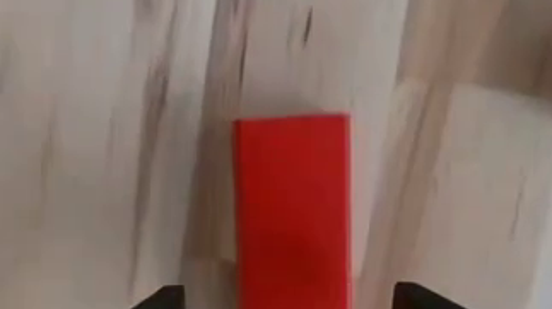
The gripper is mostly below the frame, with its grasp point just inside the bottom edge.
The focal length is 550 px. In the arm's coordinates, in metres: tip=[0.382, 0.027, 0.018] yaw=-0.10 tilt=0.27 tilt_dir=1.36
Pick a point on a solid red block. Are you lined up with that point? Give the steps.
Solid red block: pixel (291, 149)
Spot straight below the gripper: (289, 292)
Offset right in the image ≈ 0.000 m
Offset up in the image ≈ 0.031 m
Image right, in the arm's axes = (cos(yaw), sin(yaw)) = (cos(-0.10), sin(-0.10)) = (0.995, -0.100)
Image up, in the arm's axes = (-sin(yaw), cos(yaw)) = (0.100, 0.995)
Move = offset right × image right + offset up × image up = 0.000 × (0.995, -0.100) + 0.031 × (0.100, 0.995) = (0.003, 0.031) m
New position = tip + move = (0.382, 0.027) + (0.003, 0.031) = (0.385, 0.058) m
Distance to move = √(0.003² + 0.031²) = 0.031 m
Lined up (within 0.02 m)? 0.031 ≥ 0.02, so no
